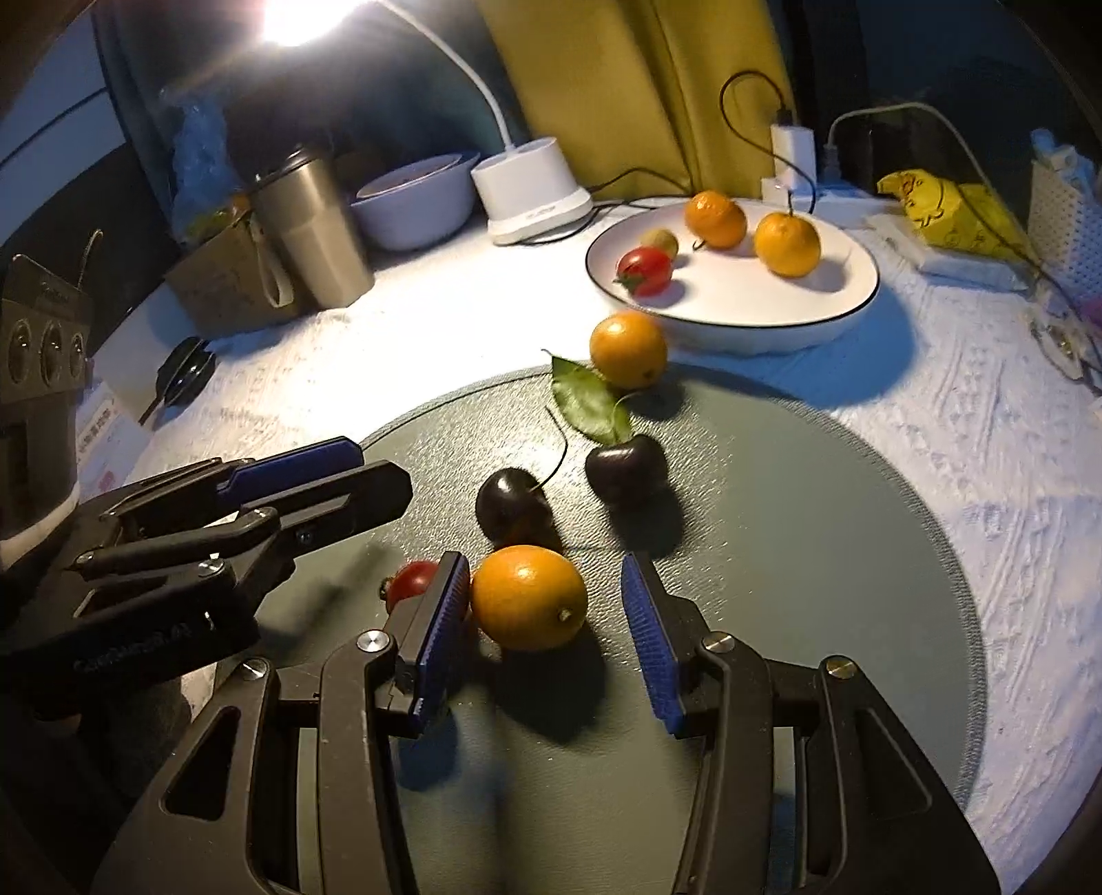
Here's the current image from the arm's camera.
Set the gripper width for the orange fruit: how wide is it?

Roughly 0.031m.

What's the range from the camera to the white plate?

Roughly 0.209m.

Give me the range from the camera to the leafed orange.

Roughly 0.171m.

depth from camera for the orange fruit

Roughly 0.102m.

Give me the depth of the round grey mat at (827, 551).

Roughly 0.118m.

